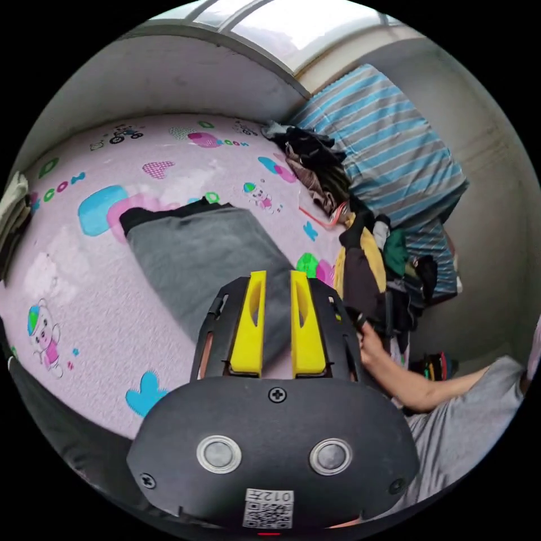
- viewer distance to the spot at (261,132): 0.745 m.
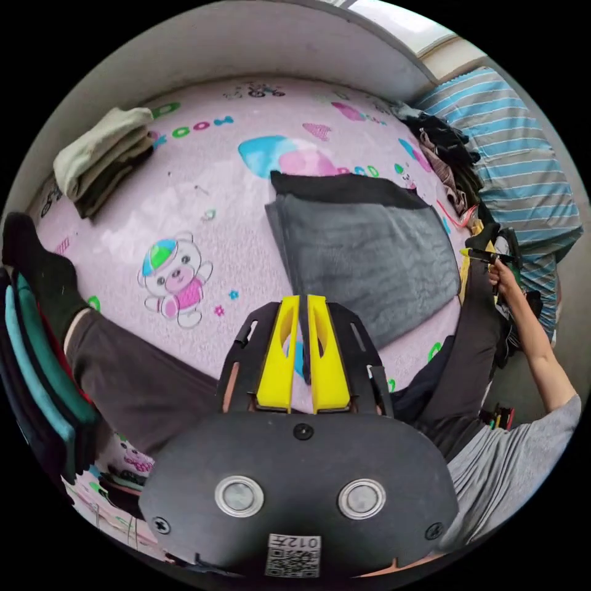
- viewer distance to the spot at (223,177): 0.237 m.
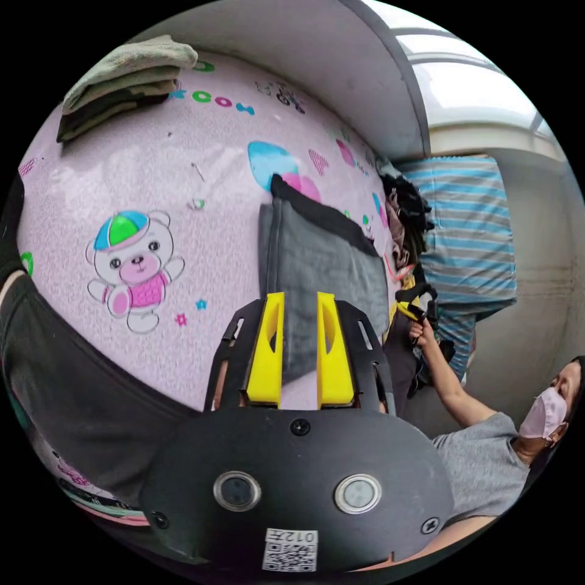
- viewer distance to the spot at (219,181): 0.197 m.
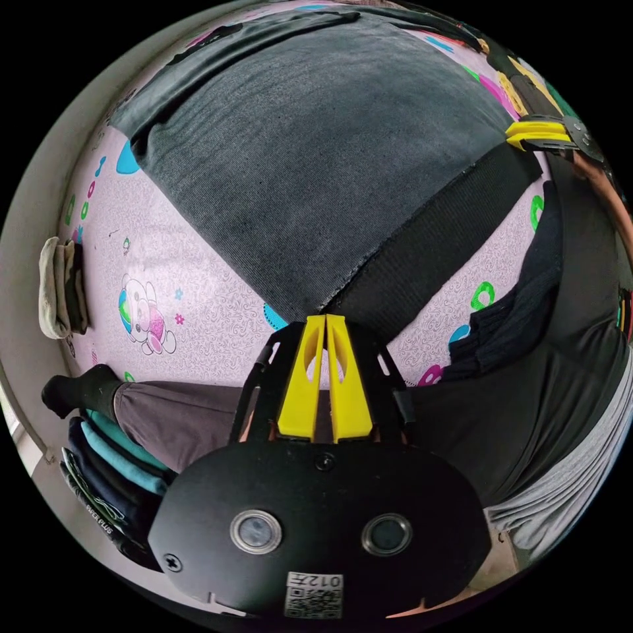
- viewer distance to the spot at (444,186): 0.130 m.
